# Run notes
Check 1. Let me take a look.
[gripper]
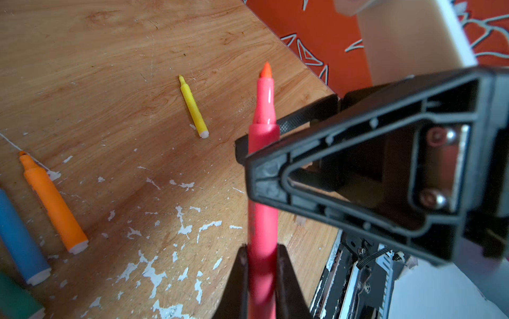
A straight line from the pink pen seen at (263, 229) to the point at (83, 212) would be 236 millimeters long.
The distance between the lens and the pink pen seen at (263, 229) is 82 millimeters.
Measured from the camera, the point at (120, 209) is 216 millimeters away.
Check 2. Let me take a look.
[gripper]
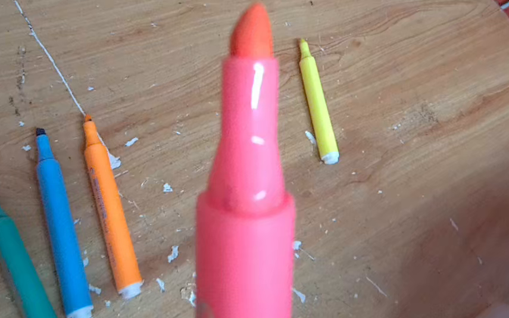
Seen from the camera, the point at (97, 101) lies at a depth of 302 millimeters.
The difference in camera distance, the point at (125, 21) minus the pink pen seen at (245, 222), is 281 millimeters.
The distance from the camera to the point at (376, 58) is 427 millimeters.
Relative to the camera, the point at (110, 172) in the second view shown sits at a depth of 275 millimeters.
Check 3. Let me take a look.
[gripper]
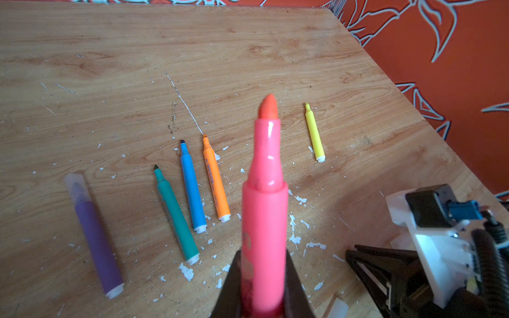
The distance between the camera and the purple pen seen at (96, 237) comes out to 199 millimeters.
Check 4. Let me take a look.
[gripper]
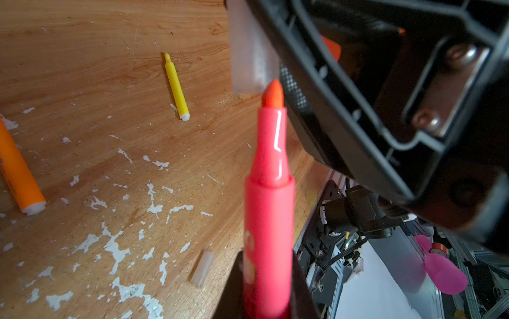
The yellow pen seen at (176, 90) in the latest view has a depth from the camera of 325 millimeters.
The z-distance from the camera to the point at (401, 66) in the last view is 68 millimeters.
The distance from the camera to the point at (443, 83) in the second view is 447 millimeters.
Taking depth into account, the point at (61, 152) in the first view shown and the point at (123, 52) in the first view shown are 183 millimeters apart.
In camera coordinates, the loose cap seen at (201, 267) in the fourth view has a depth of 266 millimeters.
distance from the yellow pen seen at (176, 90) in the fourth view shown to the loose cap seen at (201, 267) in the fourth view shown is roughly 245 millimeters
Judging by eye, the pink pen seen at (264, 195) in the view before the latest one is 57 millimeters from the camera.
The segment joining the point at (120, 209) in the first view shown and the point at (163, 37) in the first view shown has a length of 309 millimeters.
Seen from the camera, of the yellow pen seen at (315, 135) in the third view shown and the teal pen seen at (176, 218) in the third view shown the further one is the yellow pen.
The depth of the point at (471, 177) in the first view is 63 millimeters.
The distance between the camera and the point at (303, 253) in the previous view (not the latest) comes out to 256 millimeters.
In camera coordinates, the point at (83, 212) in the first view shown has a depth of 202 millimeters.
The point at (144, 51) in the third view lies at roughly 334 millimeters from the camera.
